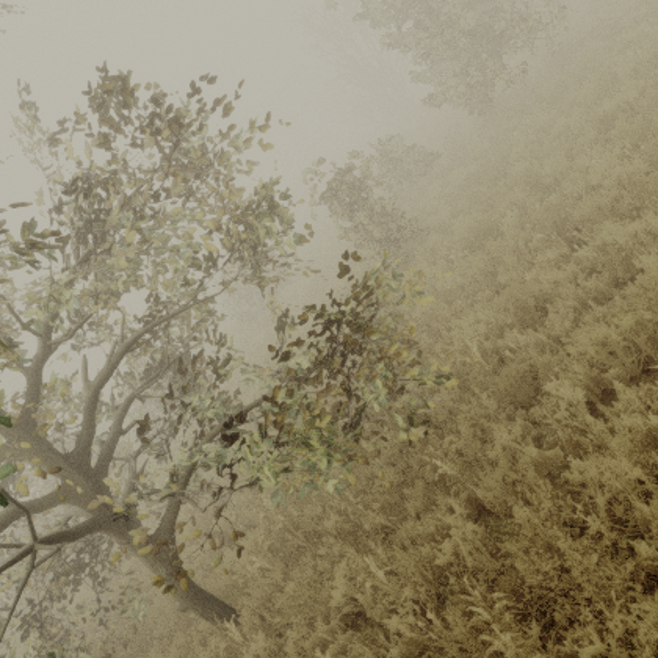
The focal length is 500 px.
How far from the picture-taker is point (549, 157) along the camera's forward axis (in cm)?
996

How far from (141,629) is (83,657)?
56.9 inches

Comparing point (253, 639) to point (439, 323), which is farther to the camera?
point (439, 323)

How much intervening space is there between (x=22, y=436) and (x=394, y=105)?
31815mm

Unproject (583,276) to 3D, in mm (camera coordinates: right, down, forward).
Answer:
(3048, -645, 6252)

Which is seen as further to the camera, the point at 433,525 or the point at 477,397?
the point at 477,397

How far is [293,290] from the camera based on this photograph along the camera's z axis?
20091 millimetres

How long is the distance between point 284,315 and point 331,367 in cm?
172

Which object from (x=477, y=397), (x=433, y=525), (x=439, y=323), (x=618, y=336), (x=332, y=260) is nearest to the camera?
(x=618, y=336)

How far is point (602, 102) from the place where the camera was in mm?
9137

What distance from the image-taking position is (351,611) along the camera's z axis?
219 inches

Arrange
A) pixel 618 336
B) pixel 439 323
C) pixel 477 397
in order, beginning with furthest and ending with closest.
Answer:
pixel 439 323 → pixel 477 397 → pixel 618 336

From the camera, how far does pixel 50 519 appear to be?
56.5 feet

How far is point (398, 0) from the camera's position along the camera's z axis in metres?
12.9

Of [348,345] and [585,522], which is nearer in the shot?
[585,522]

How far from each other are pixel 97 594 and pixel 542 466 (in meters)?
6.84

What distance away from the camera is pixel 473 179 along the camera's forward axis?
1225cm

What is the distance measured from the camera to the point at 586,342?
16.0 ft

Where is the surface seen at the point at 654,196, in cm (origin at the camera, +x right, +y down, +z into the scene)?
(361, -149, 582)

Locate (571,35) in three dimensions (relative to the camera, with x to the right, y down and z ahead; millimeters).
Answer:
(7146, -8766, 15239)

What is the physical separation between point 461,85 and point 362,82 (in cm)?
2250

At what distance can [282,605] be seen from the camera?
5.46 metres

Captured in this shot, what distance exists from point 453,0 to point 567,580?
13.1 m
